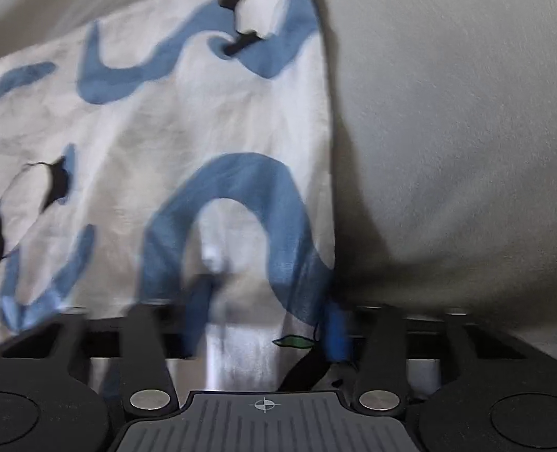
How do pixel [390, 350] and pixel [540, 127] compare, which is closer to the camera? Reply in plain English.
The nearer one is pixel [390, 350].
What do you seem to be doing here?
I seem to be handling a patterned cloth, perhaps to pick it up or fold it.
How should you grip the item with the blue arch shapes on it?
Pinch it gently near an edge and move slowly so it doesn't snag or slip.
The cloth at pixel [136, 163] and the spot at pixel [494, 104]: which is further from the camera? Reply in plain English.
Looks like the cloth.
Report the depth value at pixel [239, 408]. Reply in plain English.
Estimated at 2.3 inches.
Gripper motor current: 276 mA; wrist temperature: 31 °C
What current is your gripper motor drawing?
276 mA
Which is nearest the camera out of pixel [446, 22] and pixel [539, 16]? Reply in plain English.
Looks like pixel [539, 16].
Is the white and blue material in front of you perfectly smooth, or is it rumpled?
It is somewhat rumpled, with soft creases.
